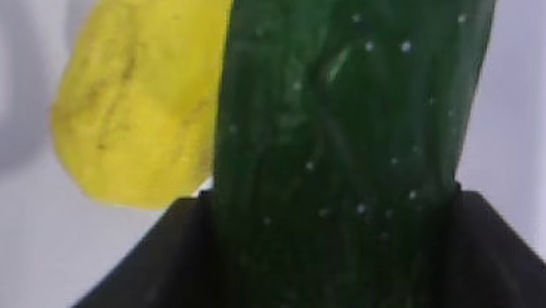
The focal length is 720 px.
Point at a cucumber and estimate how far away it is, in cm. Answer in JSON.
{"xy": [357, 119], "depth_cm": 10.0}
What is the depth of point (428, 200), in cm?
10.7
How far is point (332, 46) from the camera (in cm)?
9.9
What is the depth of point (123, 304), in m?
0.08
